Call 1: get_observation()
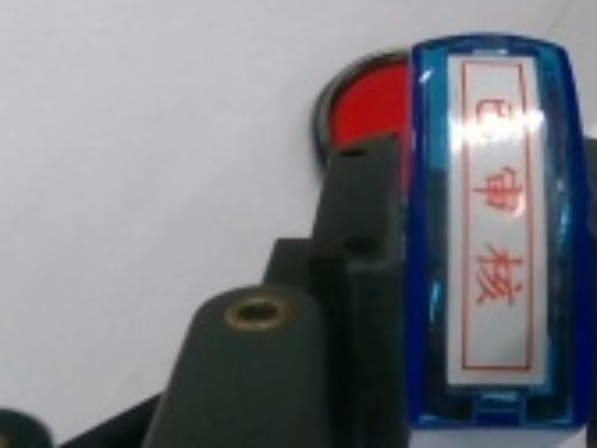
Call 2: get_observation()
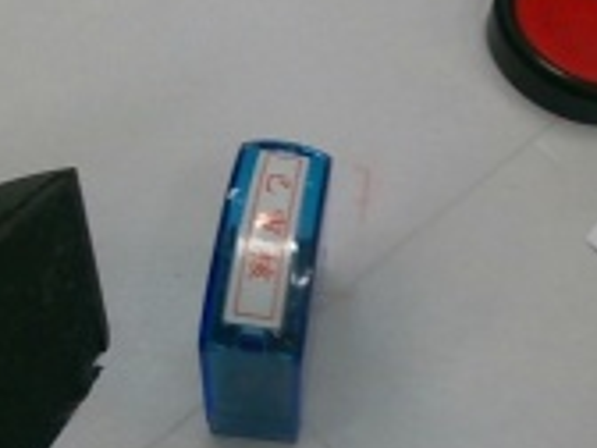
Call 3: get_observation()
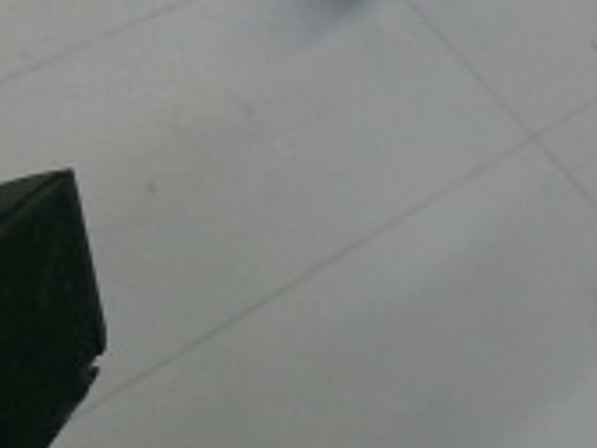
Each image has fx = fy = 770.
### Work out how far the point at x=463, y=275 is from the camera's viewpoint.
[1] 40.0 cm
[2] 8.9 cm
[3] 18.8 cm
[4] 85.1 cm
[3] 18.8 cm

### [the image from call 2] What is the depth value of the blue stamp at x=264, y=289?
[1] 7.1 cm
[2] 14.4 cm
[2] 14.4 cm

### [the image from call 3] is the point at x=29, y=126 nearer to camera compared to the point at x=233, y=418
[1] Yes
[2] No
[2] No

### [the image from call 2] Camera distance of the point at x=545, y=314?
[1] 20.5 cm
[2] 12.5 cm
[1] 20.5 cm

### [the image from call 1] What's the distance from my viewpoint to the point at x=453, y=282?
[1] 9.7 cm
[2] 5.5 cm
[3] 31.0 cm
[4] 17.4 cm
[1] 9.7 cm

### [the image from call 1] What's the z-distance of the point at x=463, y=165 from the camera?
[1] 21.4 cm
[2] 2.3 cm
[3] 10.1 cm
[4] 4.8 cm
[3] 10.1 cm

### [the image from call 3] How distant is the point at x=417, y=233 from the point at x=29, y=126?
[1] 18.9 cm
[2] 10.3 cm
[2] 10.3 cm

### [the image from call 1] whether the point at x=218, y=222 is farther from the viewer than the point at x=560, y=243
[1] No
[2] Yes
[2] Yes

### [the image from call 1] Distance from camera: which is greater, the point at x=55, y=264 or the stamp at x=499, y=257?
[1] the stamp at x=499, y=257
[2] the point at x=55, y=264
[2] the point at x=55, y=264

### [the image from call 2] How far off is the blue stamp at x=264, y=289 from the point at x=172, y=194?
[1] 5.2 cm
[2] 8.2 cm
[2] 8.2 cm

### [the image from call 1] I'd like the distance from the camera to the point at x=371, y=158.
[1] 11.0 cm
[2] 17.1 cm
[1] 11.0 cm

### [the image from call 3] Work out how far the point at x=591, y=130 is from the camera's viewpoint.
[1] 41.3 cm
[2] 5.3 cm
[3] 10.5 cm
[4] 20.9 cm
[4] 20.9 cm

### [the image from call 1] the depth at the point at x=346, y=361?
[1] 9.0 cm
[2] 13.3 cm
[1] 9.0 cm

